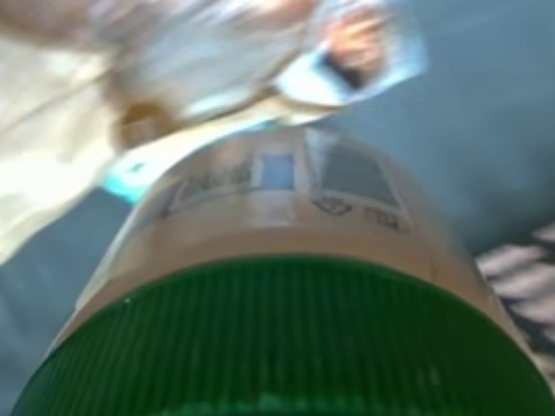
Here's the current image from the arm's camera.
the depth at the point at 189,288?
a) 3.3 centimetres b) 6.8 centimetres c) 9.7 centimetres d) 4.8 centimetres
b
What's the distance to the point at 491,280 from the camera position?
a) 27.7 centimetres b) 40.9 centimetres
a
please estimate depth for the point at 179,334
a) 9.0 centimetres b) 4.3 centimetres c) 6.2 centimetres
c
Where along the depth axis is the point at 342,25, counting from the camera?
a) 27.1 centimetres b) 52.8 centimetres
a
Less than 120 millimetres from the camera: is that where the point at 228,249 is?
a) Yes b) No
a
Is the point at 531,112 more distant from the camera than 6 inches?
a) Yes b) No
a
